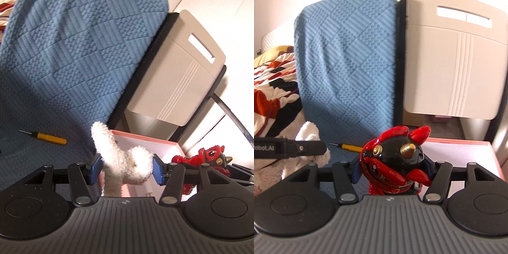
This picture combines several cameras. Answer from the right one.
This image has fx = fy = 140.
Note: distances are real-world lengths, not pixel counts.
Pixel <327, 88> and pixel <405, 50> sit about 26.3 cm from each other.
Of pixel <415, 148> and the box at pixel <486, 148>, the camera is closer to pixel <415, 148>.
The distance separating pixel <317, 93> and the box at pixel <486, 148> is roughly 57.0 cm.
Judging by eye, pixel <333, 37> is 33.4 cm from the camera.
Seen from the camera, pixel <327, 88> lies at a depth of 42.3 cm.
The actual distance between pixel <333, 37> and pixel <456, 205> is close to 43.4 cm.
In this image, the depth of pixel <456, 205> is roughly 4.8 cm.
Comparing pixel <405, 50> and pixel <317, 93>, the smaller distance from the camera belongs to pixel <405, 50>.
